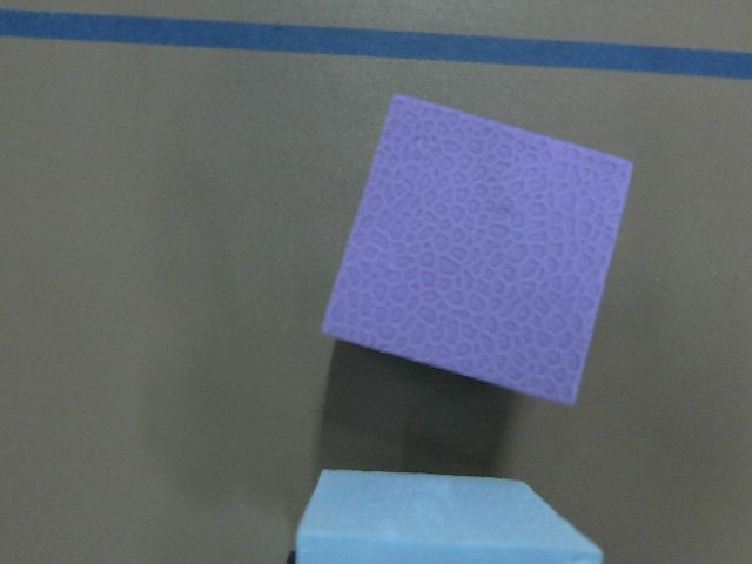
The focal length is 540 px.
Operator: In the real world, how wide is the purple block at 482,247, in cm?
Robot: Best guess: 6.0 centimetres.
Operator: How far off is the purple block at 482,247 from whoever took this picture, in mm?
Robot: Estimated at 127 millimetres.
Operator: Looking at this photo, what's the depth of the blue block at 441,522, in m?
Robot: I'd say 0.114 metres.
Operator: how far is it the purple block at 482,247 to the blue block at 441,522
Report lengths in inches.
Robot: About 2.4 inches, straight-line.
